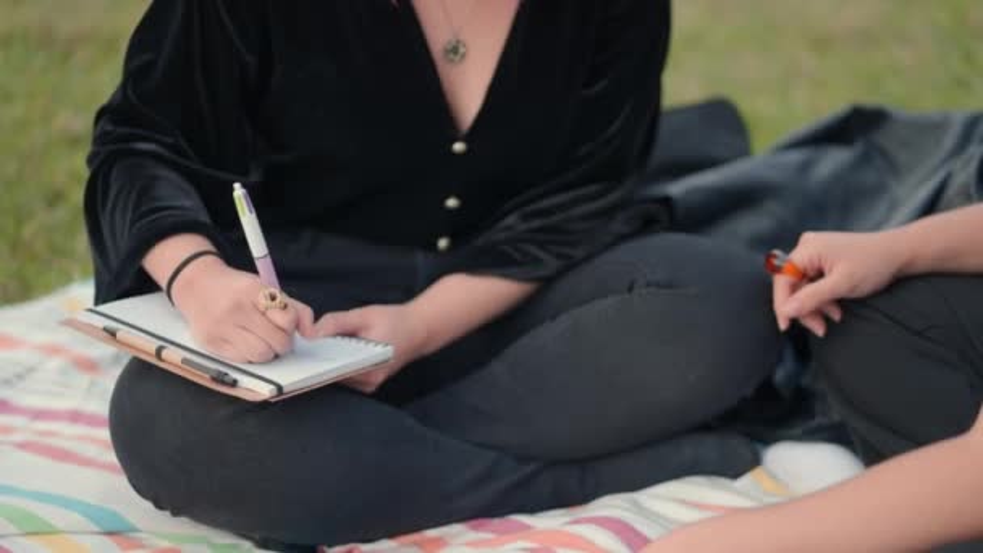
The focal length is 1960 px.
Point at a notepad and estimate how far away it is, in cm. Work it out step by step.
Pixel: (244, 377)
Edge pixels: (67, 322), (390, 358)
Span in pixels = sqrt((390 - 67)^2 + (358 - 322)^2) = 325 px
Real span: about 20.0 cm
Distance from the camera = focal length * real span / span in pixels = 1960 * 20.0 / 325 = 120.6 cm
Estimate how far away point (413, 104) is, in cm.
136.0
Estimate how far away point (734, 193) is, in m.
1.626
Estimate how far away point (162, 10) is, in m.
1.304
